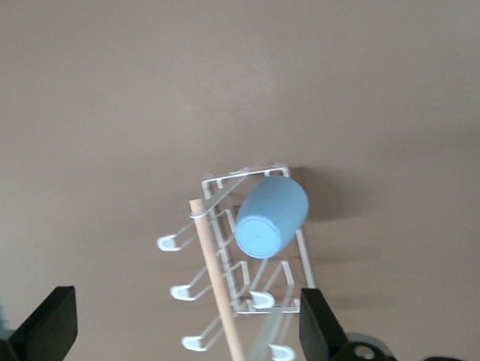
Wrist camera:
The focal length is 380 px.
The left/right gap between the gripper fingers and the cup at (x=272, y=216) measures 0.075 m to the right.
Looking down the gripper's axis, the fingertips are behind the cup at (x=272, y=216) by 0.243 m.
